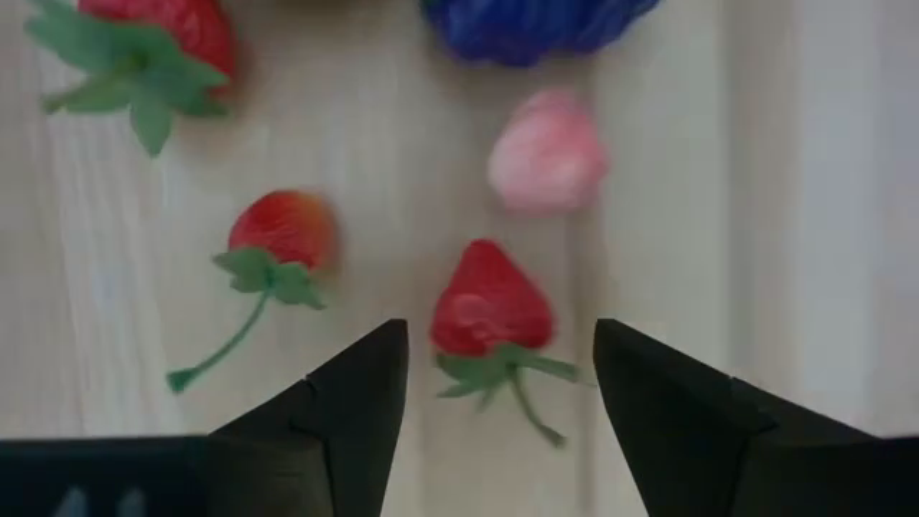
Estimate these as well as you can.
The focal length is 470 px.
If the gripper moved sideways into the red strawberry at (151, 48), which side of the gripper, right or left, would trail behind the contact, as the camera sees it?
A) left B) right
B
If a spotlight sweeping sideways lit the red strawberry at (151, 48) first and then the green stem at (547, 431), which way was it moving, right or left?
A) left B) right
B
